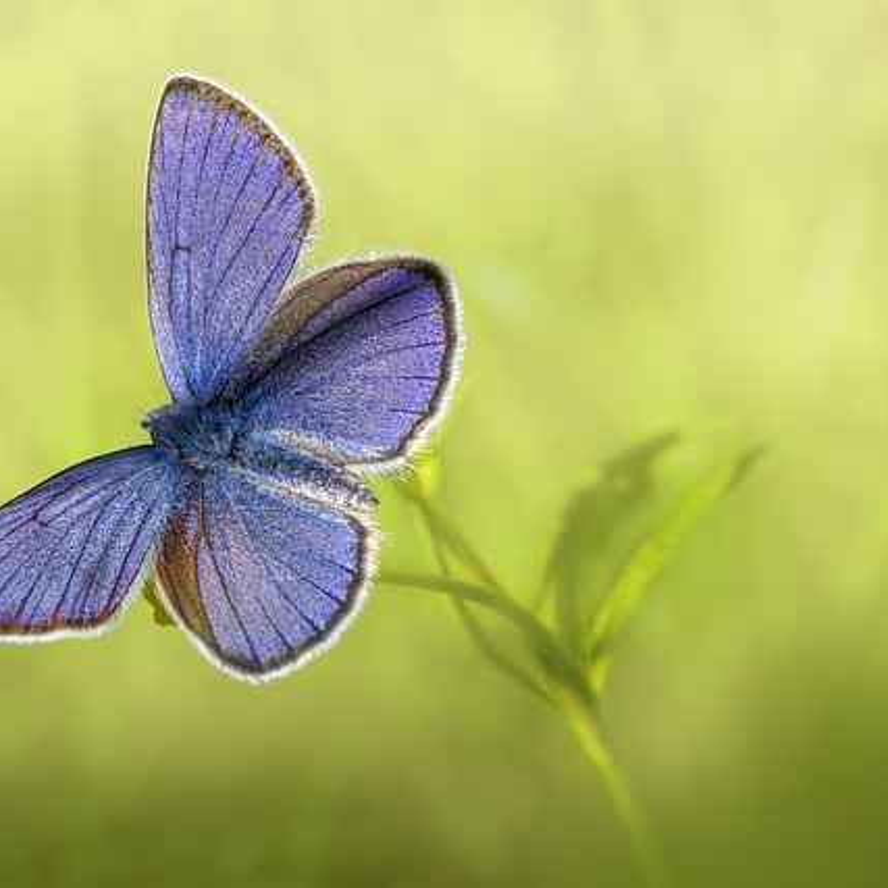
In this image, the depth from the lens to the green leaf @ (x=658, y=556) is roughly 12.7 cm.
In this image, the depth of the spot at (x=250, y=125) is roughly 11.9 cm.
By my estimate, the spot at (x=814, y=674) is 13.0 cm from the camera.
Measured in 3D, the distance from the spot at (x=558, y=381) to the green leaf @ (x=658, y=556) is 1.3 cm.
